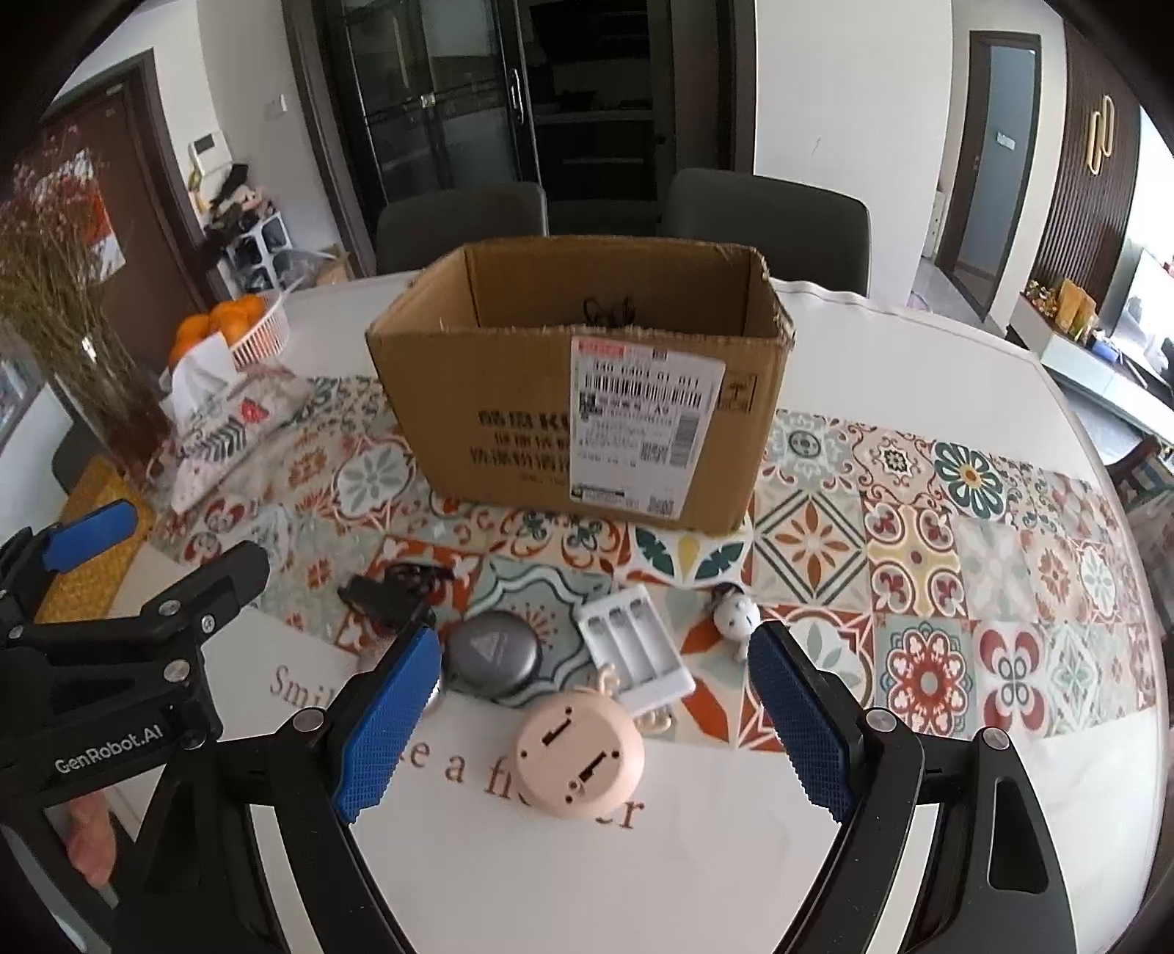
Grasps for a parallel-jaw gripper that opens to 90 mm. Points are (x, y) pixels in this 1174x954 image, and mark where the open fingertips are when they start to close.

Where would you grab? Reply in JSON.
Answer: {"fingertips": [[456, 696], [545, 621]]}

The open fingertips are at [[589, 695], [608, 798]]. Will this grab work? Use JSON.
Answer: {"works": false, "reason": "too_narrow"}

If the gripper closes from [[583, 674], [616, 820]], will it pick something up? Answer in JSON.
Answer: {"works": true}

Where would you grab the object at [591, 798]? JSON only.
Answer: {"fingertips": [[519, 718], [658, 745]]}

